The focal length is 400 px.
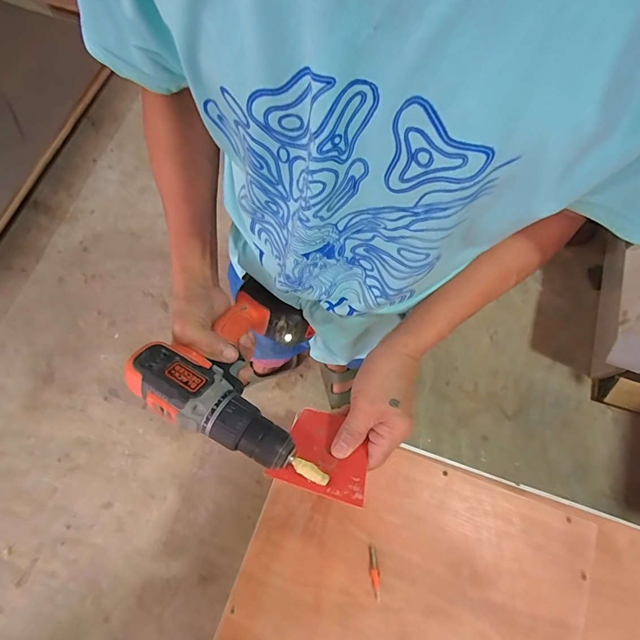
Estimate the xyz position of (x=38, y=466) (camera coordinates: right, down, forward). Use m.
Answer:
(-0.874, 0.454, 1.240)

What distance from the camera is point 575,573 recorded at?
0.583 meters

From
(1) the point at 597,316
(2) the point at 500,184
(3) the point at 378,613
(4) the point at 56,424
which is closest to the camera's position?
(2) the point at 500,184

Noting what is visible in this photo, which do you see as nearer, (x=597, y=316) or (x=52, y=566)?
(x=52, y=566)

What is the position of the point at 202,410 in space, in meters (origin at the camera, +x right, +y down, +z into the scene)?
(-0.112, 0.086, 0.382)

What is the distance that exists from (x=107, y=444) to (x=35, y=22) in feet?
4.816

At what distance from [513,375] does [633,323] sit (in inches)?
16.68

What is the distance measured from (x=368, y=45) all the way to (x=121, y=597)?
56.42 inches

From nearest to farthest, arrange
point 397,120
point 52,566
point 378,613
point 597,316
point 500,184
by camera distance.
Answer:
point 397,120 → point 500,184 → point 378,613 → point 52,566 → point 597,316

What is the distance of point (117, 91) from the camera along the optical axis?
5.231 ft

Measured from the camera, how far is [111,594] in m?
1.130

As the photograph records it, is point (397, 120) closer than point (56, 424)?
Yes

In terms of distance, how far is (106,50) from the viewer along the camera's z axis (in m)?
0.346

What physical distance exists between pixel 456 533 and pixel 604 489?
952mm

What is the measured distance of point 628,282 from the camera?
109.1 centimetres

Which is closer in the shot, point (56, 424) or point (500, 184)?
point (500, 184)

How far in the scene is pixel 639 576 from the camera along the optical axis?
778 millimetres

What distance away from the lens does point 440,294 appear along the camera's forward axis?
0.400 metres

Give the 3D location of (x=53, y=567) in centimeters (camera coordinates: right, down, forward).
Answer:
(-77.1, 71.6, 115.5)

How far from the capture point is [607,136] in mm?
204

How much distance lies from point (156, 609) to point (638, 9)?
1460mm

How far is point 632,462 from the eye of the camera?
52.28 inches

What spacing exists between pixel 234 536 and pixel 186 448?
0.308 meters
